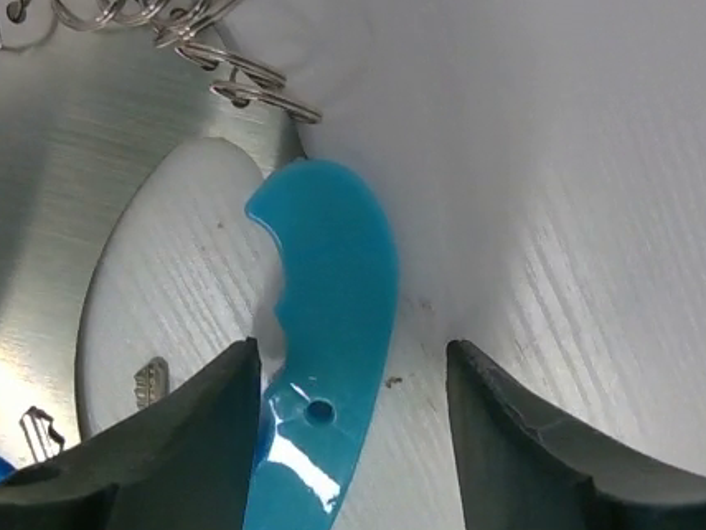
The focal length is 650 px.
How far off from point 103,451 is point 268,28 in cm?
9.0

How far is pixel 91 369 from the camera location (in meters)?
0.16

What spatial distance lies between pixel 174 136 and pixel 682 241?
4.52 inches

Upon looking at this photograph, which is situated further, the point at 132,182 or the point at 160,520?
the point at 132,182

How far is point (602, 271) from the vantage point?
0.477ft

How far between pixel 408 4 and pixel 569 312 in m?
0.08

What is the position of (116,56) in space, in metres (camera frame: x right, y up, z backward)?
(-0.050, 0.044, -0.138)

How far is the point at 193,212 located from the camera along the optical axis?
0.15 metres

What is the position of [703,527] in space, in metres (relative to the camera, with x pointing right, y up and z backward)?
(0.024, -0.018, -0.043)

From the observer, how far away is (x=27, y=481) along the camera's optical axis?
7.1cm

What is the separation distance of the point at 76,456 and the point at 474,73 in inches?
4.05

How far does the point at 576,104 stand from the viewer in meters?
0.14

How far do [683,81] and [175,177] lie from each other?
0.11 meters

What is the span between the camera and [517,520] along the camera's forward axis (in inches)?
3.29

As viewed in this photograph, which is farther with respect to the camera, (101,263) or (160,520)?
(101,263)

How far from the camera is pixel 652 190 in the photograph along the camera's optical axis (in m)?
0.14

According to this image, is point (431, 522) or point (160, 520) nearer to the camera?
point (160, 520)

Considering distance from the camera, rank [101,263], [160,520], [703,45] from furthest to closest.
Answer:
[101,263]
[703,45]
[160,520]

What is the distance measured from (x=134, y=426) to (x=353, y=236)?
0.07 meters

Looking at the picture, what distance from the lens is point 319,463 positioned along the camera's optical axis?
0.529 ft

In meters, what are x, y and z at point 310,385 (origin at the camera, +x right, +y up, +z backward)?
(-0.010, -0.029, -0.155)

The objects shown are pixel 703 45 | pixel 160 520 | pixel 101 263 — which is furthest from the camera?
pixel 101 263

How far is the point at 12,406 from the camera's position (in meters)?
0.17
